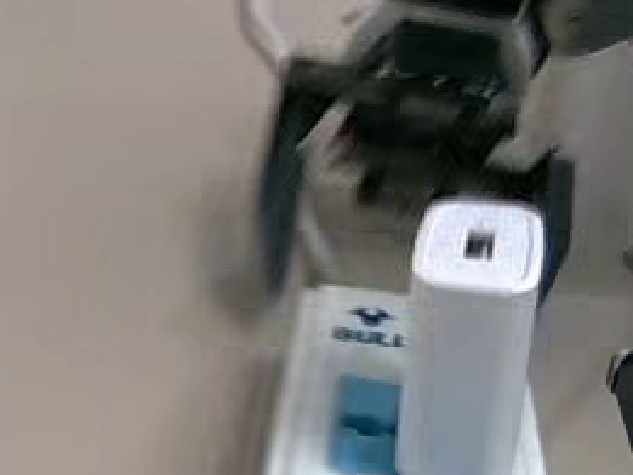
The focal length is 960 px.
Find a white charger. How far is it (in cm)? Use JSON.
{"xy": [474, 347], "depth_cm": 18.8}
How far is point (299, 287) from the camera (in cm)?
30.4
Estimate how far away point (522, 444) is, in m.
0.21
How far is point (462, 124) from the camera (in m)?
0.30
